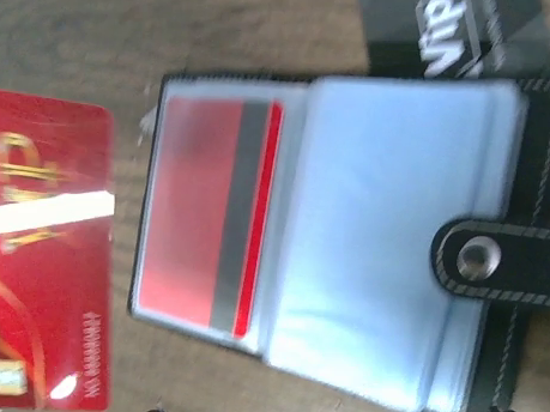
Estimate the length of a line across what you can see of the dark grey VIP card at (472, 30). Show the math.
Actual size ≈ 5.7 cm
Edge pixels: (366, 30), (548, 30)
Apparent size = 548 - 366 = 182 px
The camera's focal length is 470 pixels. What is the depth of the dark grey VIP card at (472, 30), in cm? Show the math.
Distance from the camera = focal length * actual size / apparent size = 470 * 5.7 / 182 = 14.7 cm
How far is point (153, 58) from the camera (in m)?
0.20
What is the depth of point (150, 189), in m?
0.19
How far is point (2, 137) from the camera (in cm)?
10.6
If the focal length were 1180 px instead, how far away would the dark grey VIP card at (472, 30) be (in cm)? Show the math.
Distance from the camera = focal length * actual size / apparent size = 1180 * 5.7 / 182 = 37.0 cm
